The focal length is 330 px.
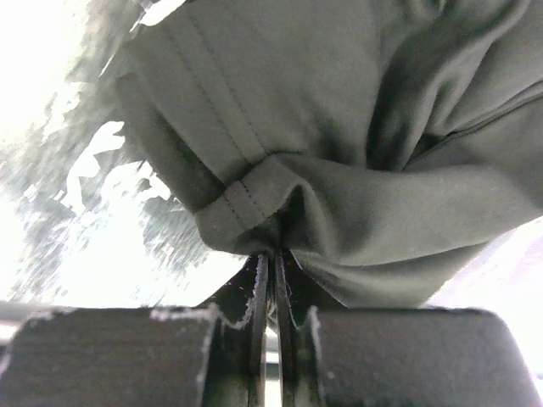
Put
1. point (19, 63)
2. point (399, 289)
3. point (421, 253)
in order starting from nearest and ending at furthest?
1. point (19, 63)
2. point (421, 253)
3. point (399, 289)

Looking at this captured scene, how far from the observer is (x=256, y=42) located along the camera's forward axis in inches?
3.86

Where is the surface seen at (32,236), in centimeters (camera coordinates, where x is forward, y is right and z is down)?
(11.9, -8.8, 1.1)

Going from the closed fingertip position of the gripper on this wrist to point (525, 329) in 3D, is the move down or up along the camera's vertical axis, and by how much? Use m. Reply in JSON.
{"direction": "down", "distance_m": 0.088}

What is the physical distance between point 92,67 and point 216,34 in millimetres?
37

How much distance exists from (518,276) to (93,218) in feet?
0.88

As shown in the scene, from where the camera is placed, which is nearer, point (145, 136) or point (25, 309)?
point (145, 136)

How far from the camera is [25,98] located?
0.313ft

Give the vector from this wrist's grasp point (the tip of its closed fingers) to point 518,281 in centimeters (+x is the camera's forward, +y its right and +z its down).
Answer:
(8.8, 17.8, 3.5)

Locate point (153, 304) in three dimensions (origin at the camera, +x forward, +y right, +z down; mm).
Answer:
(154, -56, 45)

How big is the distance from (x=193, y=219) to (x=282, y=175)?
0.04 m

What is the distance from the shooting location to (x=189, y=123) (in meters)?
0.10

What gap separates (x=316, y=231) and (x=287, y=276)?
0.070 ft

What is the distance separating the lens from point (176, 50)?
0.10 metres

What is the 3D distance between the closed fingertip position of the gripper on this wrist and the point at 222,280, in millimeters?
29

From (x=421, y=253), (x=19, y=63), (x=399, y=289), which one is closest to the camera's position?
(x=19, y=63)

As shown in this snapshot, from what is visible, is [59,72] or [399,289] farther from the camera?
[399,289]

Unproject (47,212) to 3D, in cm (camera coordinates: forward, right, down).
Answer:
(11.6, -8.0, 0.2)

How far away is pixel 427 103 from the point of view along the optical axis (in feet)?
0.35

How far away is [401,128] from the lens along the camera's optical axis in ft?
0.37

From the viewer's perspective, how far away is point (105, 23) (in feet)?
0.30

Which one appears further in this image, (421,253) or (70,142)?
(421,253)

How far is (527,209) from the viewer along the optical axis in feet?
0.38

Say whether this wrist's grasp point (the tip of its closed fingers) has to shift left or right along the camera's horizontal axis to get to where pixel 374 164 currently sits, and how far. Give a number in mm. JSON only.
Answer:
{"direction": "right", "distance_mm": 40}

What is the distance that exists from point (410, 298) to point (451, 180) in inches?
2.77

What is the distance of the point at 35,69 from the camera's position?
0.09 m
